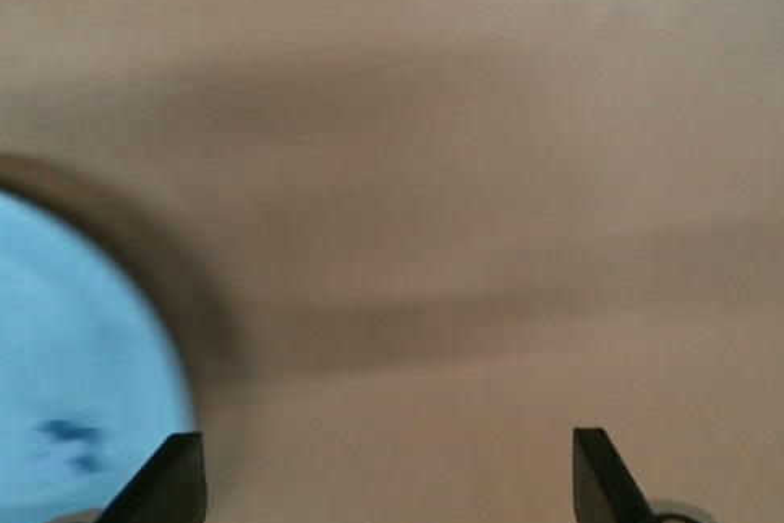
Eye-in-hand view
* **fingertips to the blue plate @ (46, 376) (mm):** 174
